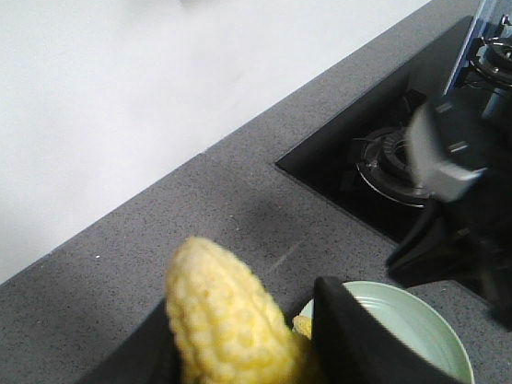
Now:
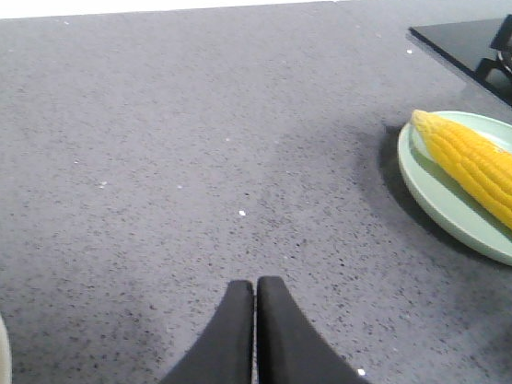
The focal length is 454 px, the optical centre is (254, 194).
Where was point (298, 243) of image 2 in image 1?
out of view
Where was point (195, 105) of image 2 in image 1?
hidden
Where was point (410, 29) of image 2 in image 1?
[275, 163]
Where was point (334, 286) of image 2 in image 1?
out of view
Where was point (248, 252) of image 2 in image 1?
out of view
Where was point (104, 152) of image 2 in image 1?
out of view
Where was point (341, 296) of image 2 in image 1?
out of view
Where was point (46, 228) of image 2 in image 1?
out of view
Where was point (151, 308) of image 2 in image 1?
out of view
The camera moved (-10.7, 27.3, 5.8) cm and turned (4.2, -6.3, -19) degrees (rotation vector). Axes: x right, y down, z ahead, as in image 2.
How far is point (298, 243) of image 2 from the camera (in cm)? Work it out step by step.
Match in image 1: out of view, so can't triangulate
Depth by eye ≈ 34.6 cm
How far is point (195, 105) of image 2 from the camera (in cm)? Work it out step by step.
Match in image 1: hidden, so can't triangulate
Depth by eye ≈ 44.6 cm
